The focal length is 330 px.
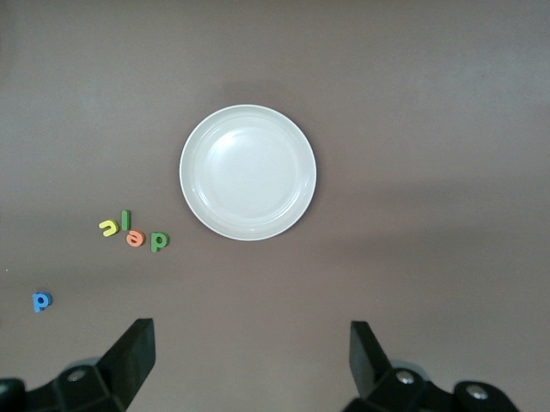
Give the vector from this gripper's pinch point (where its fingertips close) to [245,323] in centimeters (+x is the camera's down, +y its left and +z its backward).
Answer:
(13.6, 4.3, -39.6)

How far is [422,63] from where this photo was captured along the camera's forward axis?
0.47m

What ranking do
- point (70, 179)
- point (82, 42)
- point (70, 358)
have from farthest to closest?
point (70, 358)
point (70, 179)
point (82, 42)

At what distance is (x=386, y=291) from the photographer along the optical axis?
0.54 m

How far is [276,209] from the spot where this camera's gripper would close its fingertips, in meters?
0.35

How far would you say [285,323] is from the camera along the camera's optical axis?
0.56 m

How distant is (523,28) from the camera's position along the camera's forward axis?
0.46 m

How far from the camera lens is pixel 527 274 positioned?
530 mm

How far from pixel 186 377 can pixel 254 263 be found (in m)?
0.25

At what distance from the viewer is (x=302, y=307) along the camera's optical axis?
551mm

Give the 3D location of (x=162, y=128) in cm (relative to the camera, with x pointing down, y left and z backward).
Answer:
(-11.8, 17.0, -49.4)

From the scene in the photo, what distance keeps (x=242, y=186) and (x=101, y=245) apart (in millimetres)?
252

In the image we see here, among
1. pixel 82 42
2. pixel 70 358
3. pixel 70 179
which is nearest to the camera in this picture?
pixel 82 42

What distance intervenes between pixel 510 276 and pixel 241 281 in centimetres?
43.7

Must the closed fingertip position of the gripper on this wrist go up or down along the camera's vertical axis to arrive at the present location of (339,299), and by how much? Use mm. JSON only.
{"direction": "down", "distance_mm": 93}

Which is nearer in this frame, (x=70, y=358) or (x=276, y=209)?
(x=276, y=209)

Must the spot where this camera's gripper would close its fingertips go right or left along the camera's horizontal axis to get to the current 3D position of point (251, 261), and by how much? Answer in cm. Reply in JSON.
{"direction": "left", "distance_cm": 3.1}

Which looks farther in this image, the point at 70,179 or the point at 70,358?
the point at 70,358

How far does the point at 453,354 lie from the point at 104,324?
0.60m

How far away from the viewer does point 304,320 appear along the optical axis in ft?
1.82

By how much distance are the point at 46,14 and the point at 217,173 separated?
325mm

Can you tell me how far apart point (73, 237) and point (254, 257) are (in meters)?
0.29

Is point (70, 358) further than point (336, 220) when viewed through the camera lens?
Yes

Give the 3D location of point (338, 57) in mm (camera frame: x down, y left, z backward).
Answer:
(-213, -86, -469)

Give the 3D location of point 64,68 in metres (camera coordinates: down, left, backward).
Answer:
(-0.202, 0.308, -0.478)

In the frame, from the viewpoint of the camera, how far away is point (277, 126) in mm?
480

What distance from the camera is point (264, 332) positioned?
1.846 ft
